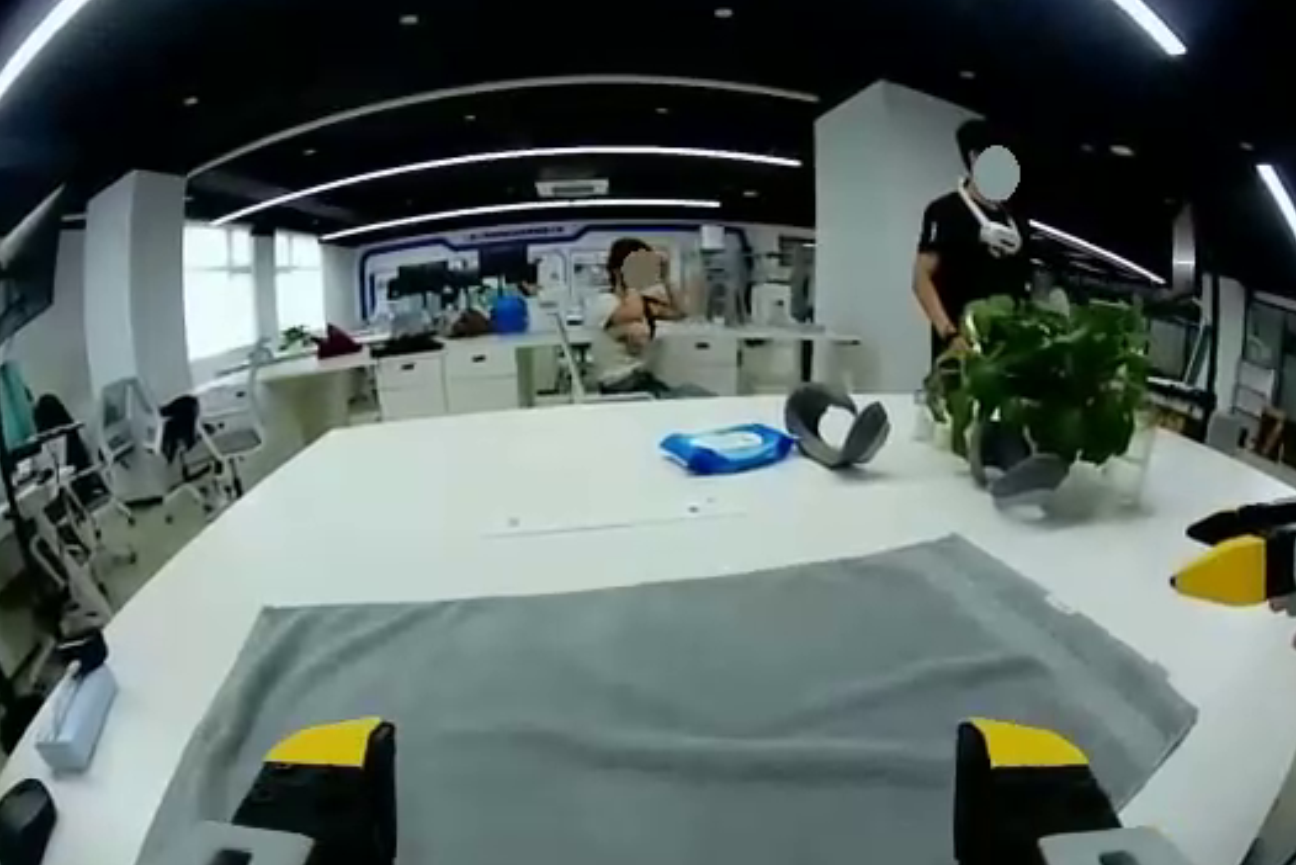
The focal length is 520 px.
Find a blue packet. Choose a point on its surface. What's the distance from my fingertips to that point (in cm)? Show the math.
Where the fingertips would meet: at (682, 692), depth ≈ 12.4 cm
Blue packet: at (740, 447), depth ≈ 73.7 cm
Forward = object depth - fingertip depth = 73.7 - 12.4 = 61.3 cm
Right of the fingertips ≈ 6.9 cm
Down from the fingertips ≈ -11.2 cm
Distance = sqrt(forward^2 + right^2 + down^2) = sqrt(61.3^2 + 6.9^2 + (-11.2)^2) = 62.7 cm
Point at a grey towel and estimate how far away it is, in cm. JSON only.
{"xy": [673, 792], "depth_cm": 24.3}
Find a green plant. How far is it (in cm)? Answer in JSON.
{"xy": [1050, 373], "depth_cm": 57.8}
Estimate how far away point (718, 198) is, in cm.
572.8
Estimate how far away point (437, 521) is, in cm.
55.6
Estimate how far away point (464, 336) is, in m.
3.309
